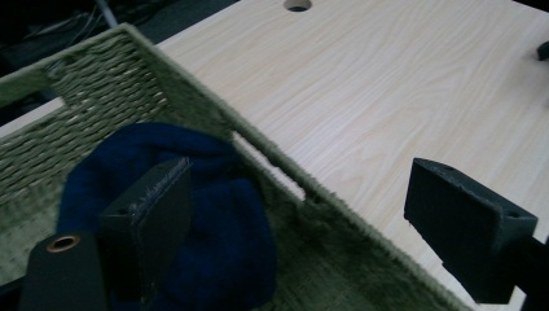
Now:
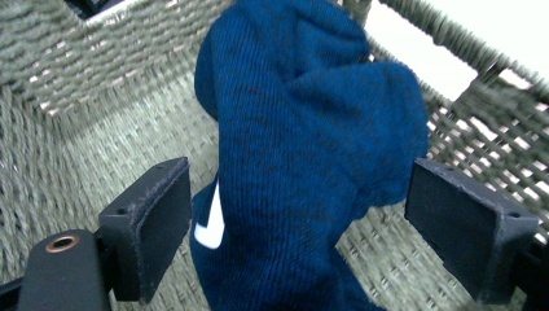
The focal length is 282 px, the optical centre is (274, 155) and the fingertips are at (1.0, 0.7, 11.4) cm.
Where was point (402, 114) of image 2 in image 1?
[247, 230]
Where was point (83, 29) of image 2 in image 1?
out of view
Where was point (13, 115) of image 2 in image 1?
out of view
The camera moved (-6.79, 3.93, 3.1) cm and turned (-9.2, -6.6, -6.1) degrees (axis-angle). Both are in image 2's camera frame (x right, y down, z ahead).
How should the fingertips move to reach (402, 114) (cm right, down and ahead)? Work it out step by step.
In image 1: (247, 230)
Lens distortion: small
Corrected for the turn = (247, 230) rotated by (9.2, 6.6, 6.1) degrees = (275, 181)
Disparity in x = 275 - 402 = -127 px
Pixels from centre = 275 - 274 = 1 px
Depth = (focal length · move right - pixels from centre · move ahead) / disparity = (282 · (-6.79) - 1 · 3.1) / (-127) = (-1914.78 - 3.1) / (-127) = -1917.88 / (-127) = 15.1 cm
Right of the camera = (x - centre x) · depth / focal length = (402 - 274) · 15.1 / 282 = 6.9 cm
Down from the camera = (y - centre y) · depth / focal length = (114 - 155) · 15.1 / 282 = -2.2 cm
Offset = (right, down, depth) - fingertips = (6.9, -2.2, 15.1) - (1.0, 0.7, 11.4) = (5.9, -2.9, 3.7) cm
Between the fingers? no
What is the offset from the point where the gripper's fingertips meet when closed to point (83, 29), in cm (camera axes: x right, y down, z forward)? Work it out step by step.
In image 1: out of view, so can't triangulate
Depth by eye ≈ 23.6 cm
Right of the camera ≈ -16.2 cm
Down from the camera ≈ -10.7 cm
Offset = (right, down, depth) - fingertips = (-16.2, -10.7, 23.6) - (1.0, 0.7, 11.4) = (-17.2, -11.4, 12.2) cm
Between the fingers? no
